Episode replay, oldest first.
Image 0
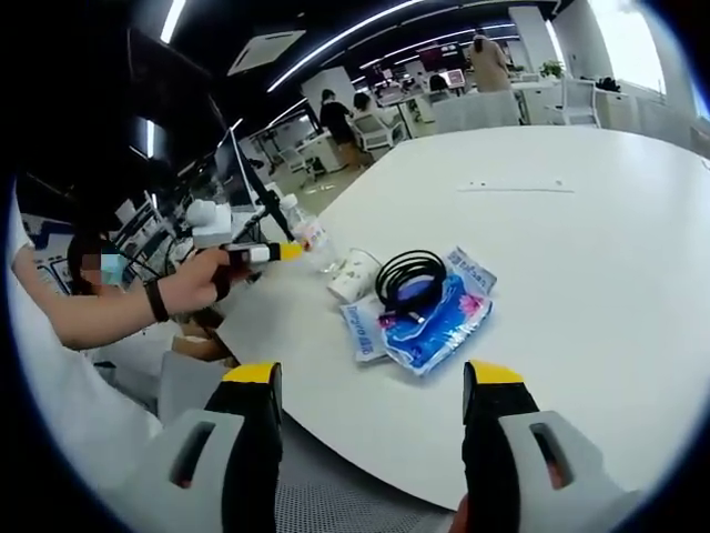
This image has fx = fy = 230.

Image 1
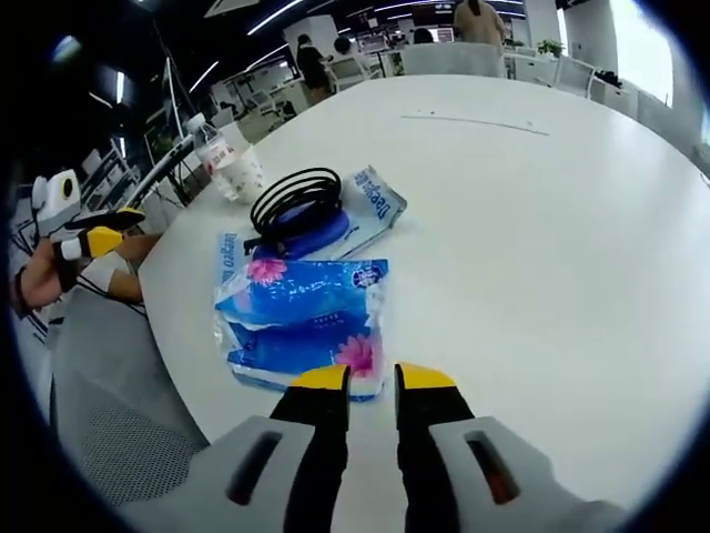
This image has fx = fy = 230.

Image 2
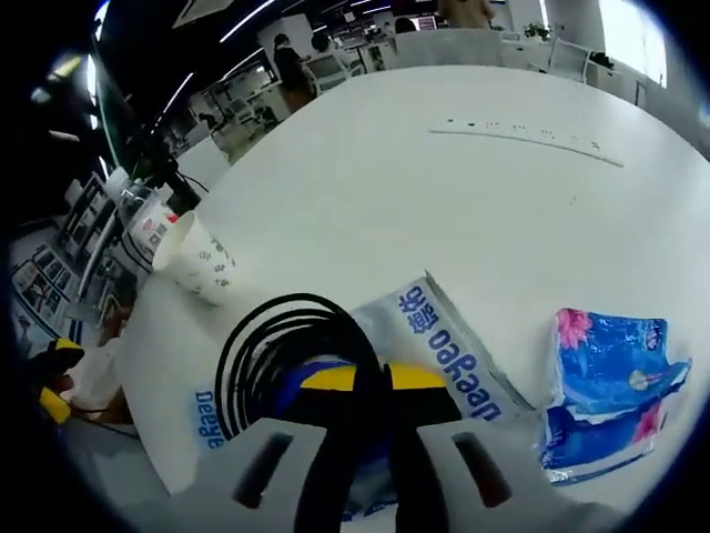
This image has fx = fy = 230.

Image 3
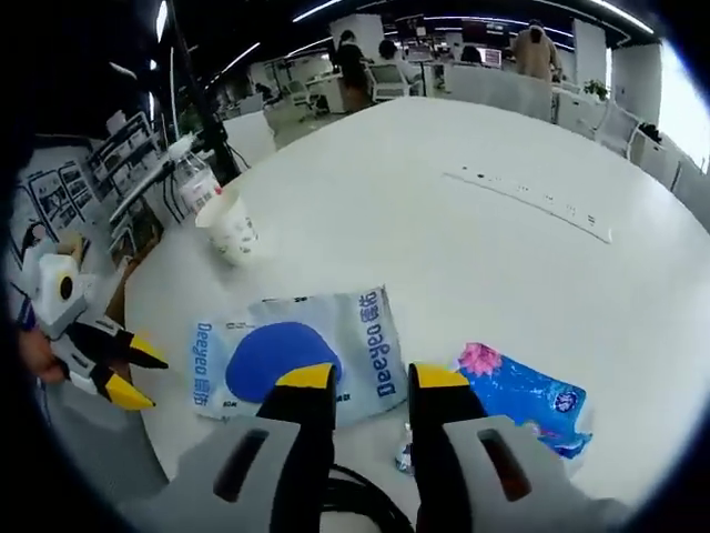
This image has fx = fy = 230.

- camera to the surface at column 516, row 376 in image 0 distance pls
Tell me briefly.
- Estimated at 0.08 metres.
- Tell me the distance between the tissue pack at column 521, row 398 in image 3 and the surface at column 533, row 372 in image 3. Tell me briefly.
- Roughly 0.02 metres.
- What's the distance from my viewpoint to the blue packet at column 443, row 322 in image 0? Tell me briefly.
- I'd estimate 0.26 metres.
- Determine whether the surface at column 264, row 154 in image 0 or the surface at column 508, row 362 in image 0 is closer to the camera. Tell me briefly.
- The surface at column 508, row 362 in image 0 sits closer.
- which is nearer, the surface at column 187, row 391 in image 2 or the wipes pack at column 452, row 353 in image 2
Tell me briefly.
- The wipes pack at column 452, row 353 in image 2 is the nearer one.
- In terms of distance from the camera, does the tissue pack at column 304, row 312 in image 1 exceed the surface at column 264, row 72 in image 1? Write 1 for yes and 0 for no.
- 0
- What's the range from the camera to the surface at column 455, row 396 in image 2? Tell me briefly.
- 0.09 metres.
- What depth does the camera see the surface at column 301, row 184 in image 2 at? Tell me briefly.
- 0.28 metres from the camera.
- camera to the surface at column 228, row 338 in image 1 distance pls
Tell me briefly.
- Depth: 0.19 metres.
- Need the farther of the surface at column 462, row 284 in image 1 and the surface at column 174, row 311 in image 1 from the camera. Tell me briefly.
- the surface at column 174, row 311 in image 1
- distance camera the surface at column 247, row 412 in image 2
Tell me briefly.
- 0.11 metres or so.
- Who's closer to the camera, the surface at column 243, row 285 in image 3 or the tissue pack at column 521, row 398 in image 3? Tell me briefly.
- The tissue pack at column 521, row 398 in image 3 is in front.
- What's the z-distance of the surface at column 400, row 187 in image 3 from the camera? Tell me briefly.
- It's roughly 0.33 metres from the lens.
